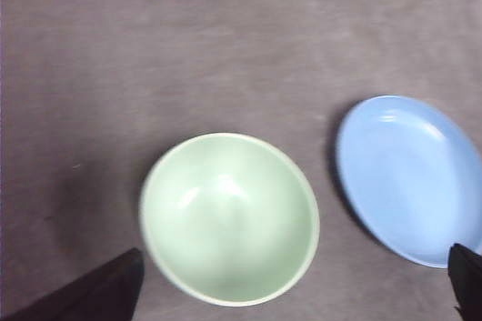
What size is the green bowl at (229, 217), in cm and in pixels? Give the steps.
Physical size ~ 13.8 cm
Edge pixels: (190, 140), (269, 298)
Size in pixels = sqrt((269 - 190)**2 + (298 - 140)**2) = 177 px
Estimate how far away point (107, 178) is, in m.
0.343
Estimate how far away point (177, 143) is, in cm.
38.3
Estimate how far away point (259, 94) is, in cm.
44.3
